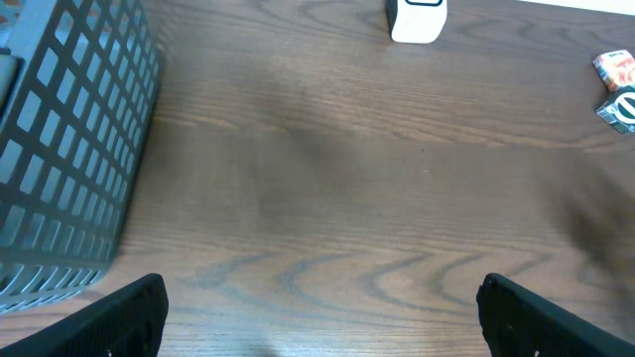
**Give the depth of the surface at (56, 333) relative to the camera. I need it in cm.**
6.1 centimeters.

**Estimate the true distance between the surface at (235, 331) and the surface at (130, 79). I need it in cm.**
32.0 centimeters.

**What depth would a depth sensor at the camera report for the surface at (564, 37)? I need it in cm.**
65.8 centimeters.

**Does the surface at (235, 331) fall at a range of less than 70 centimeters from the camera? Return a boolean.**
True

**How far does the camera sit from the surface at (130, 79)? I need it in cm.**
35.8 centimeters.

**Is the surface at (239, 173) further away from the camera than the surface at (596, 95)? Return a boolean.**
False

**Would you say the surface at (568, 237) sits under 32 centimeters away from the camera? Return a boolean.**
False

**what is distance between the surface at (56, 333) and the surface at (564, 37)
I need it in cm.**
87.6 centimeters.

